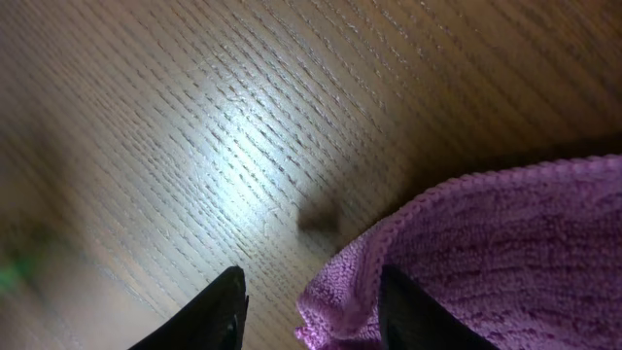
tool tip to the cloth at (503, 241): 5.9 centimetres.
